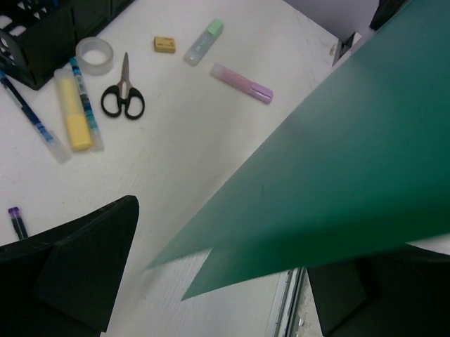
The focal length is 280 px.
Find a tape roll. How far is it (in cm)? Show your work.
Location: (89, 43)
Edge pixels: (94, 37), (94, 75)
Size in pixels = 75 - 37 = 38 px
Actual size ≈ 5.5 cm
Distance from the camera = focal length * actual size / size in pixels = 280 * 5.5 / 38 = 40.5 cm
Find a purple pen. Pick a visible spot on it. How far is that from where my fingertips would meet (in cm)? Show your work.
Where the fingertips would meet: at (216, 202), depth ≈ 14.9 cm
Purple pen: at (258, 91), depth ≈ 47.4 cm
Ahead = object depth - fingertip depth = 47.4 - 14.9 = 32.5 cm
Right of the fingertips ≈ 6.0 cm
Down from the fingertips ≈ -15.5 cm
Distance = sqrt(ahead^2 + right^2 + down^2) = sqrt(32.5^2 + 6.0^2 + (-15.5)^2) = 36.5 cm
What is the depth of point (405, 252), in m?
0.07
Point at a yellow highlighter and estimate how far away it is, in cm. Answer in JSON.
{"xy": [66, 84], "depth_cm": 35.3}
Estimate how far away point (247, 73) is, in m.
0.50
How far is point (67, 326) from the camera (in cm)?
8.7
